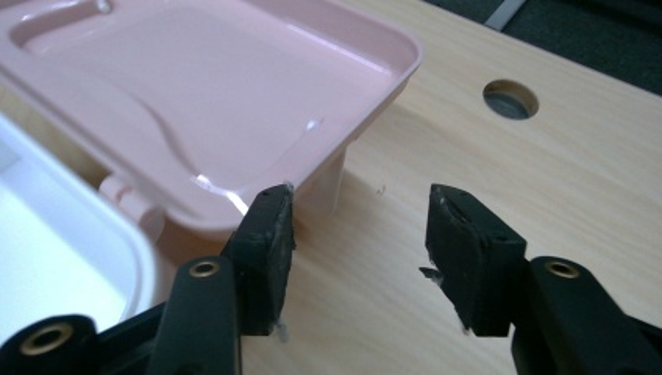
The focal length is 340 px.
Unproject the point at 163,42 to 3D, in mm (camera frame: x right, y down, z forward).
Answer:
(-108, -95, 219)

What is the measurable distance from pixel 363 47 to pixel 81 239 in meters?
0.225

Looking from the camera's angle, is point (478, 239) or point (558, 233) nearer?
point (478, 239)

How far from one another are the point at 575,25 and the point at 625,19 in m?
0.218

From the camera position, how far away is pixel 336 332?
0.207m

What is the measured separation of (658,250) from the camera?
235 mm

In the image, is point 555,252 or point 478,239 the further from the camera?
point 555,252

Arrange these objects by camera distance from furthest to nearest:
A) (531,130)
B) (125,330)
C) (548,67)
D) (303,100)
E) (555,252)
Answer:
1. (548,67)
2. (531,130)
3. (555,252)
4. (303,100)
5. (125,330)

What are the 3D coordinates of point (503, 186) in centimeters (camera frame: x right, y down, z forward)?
(13.3, -0.1, 25.7)

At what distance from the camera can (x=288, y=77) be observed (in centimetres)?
21.1

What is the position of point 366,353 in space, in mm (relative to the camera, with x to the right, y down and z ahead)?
(22, 98, 201)

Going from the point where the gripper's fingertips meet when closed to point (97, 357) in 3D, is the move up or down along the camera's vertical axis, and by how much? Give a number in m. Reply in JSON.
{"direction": "down", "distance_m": 0.021}

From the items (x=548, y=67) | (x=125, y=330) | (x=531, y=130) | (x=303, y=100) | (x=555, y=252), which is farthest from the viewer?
(x=548, y=67)

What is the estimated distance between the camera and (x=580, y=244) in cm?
23.6

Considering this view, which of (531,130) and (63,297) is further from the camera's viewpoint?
(531,130)

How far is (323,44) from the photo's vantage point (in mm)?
227

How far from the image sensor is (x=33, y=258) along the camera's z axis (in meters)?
0.223

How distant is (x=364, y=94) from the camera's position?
20.5 centimetres

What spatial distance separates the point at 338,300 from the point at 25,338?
0.579 ft

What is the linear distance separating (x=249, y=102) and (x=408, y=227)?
0.136 meters

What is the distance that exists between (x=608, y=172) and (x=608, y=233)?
0.056 meters

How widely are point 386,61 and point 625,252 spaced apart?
0.694 feet

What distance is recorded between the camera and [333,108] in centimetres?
19.8

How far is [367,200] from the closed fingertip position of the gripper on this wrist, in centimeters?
13.9

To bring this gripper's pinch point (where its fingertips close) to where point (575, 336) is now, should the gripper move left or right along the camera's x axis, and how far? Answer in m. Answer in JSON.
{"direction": "right", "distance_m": 0.029}

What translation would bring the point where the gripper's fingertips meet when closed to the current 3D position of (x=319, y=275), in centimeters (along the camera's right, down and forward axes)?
(-1.6, 4.9, 11.1)

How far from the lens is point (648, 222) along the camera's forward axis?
24.5cm
